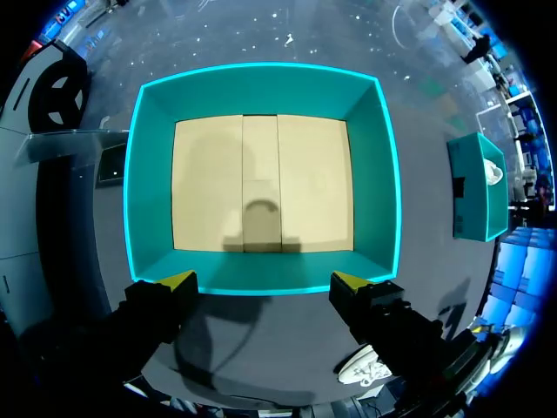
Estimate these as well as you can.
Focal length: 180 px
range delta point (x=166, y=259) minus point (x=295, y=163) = -0.061 metres
